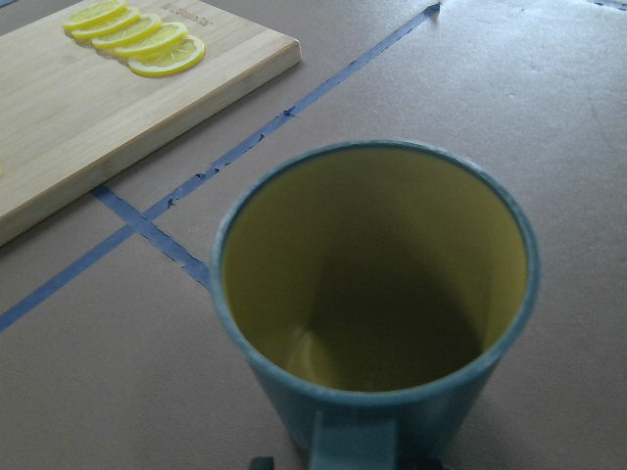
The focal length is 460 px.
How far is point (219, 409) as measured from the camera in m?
0.190

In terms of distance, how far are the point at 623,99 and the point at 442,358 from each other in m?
0.230

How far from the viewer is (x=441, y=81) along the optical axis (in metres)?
0.324

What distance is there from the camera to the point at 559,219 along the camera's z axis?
0.236 meters

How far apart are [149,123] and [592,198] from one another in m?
0.268

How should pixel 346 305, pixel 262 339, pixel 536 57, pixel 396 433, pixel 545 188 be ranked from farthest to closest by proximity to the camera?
pixel 536 57
pixel 545 188
pixel 346 305
pixel 262 339
pixel 396 433

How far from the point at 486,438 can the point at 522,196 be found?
0.134 m

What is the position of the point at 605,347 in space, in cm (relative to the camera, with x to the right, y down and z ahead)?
(12.3, 4.6, 19.1)

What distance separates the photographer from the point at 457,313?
173 millimetres

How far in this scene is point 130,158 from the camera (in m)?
0.294

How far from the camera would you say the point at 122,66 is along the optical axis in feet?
1.154

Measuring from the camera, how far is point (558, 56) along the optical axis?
33.2cm

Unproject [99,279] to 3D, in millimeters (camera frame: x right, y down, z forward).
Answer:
(-113, 22, 239)

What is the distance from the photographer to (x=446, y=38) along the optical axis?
36.2 centimetres

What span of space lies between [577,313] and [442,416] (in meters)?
0.124

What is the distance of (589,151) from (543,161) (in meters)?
0.029

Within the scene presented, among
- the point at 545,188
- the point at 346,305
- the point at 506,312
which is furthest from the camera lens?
the point at 545,188

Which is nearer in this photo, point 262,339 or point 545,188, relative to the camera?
point 262,339

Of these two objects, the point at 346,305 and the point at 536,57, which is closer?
the point at 346,305

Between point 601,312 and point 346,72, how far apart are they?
236 millimetres

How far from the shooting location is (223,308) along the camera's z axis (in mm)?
114

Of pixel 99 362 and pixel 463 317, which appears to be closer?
pixel 463 317

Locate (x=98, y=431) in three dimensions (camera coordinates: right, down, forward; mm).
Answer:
(-89, 80, 189)
